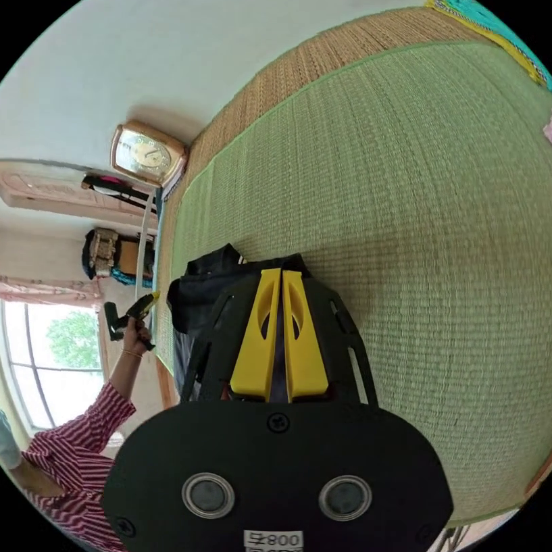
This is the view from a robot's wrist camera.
distance from camera to point 412,318? In millimeters, please.
Approx. 203 mm
Checking: how far is point 253,228 from my camera right now? In millimeters, please.
Approx. 452 mm
For point 379,277 and point 213,265, which is farther from the camera?
Point 213,265
does the camera sit more than 500 mm from point 121,189
(Y/N)
Y
Does the gap between the lens and point 450,296 exceed 80 mm? (Y/N)
Y
